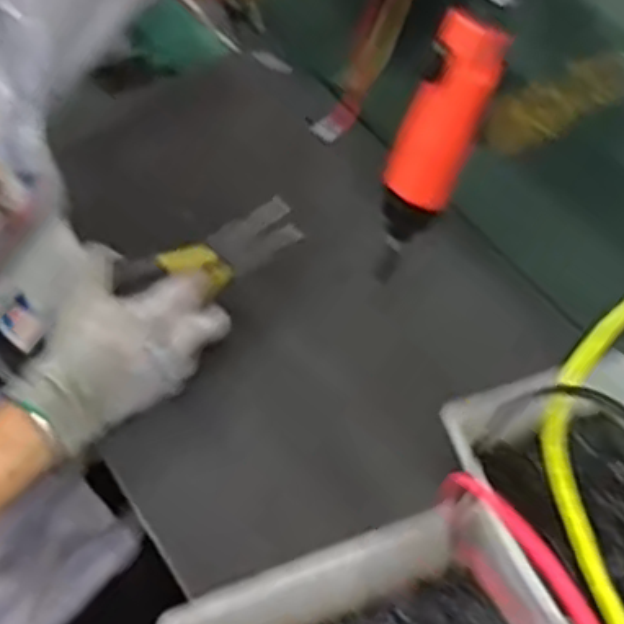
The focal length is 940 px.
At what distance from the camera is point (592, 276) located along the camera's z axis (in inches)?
27.48

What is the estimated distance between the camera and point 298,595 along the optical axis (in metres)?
0.538

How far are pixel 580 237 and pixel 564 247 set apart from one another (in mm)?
14

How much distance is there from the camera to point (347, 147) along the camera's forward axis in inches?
34.80

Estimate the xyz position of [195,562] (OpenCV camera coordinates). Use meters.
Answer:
(-0.082, 0.177, 0.657)

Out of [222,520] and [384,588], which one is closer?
[384,588]

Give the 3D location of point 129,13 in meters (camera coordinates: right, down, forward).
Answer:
(-0.142, -0.232, 0.805)

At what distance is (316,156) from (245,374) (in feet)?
0.763

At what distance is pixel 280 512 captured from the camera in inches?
26.76

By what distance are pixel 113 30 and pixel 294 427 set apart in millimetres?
355

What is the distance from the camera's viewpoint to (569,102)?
0.960m

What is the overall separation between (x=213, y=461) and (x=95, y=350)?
11.8cm

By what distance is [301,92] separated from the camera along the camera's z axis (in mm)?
889

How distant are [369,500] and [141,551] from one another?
201 millimetres

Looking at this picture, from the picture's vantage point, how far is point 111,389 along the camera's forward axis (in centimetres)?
65.2

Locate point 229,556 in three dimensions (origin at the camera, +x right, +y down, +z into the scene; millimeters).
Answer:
(-59, 175, 665)

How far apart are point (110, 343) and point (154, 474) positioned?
0.331 ft

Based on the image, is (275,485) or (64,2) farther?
(64,2)

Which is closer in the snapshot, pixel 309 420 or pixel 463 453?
pixel 463 453

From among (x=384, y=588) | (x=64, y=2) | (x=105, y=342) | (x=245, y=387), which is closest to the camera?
(x=384, y=588)

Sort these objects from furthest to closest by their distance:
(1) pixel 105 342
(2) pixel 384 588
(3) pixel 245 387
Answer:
(3) pixel 245 387
(1) pixel 105 342
(2) pixel 384 588

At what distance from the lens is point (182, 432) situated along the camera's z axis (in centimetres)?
69.1

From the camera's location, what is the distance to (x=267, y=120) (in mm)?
879
